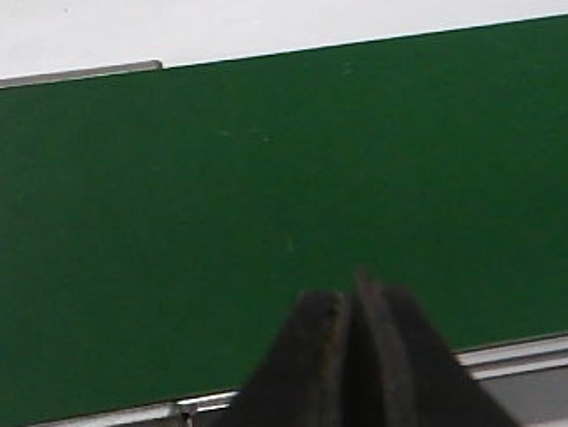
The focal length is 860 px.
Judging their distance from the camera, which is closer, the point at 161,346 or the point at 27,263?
the point at 161,346

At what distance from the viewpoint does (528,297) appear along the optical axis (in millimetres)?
294

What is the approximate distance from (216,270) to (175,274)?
0.014 m

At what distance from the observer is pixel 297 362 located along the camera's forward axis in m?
0.097

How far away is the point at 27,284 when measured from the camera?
314mm

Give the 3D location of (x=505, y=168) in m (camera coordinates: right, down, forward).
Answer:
(0.085, -0.017, 0.326)

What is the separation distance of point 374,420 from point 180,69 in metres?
0.287

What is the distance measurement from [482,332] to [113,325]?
0.406 feet

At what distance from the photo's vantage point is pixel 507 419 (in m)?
0.082

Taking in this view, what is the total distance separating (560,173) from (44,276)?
192 millimetres

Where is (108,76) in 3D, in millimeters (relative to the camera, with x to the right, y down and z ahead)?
(-74, -58, 368)

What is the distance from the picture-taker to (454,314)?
0.292 meters

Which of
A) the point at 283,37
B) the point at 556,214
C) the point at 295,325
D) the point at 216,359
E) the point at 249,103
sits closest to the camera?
the point at 295,325

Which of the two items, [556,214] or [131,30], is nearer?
[556,214]

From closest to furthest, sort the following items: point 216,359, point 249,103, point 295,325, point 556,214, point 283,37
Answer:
point 295,325 → point 216,359 → point 556,214 → point 249,103 → point 283,37

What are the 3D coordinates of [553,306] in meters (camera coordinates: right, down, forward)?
(0.091, 0.031, 0.291)

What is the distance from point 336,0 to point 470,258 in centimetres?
23.0

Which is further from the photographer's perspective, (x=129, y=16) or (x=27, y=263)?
(x=129, y=16)

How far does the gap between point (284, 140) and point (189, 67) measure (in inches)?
2.29

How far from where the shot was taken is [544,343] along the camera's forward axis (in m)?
0.287

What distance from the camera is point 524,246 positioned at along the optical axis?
30.5 centimetres

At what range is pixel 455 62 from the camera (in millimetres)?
359

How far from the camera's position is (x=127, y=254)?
317 mm
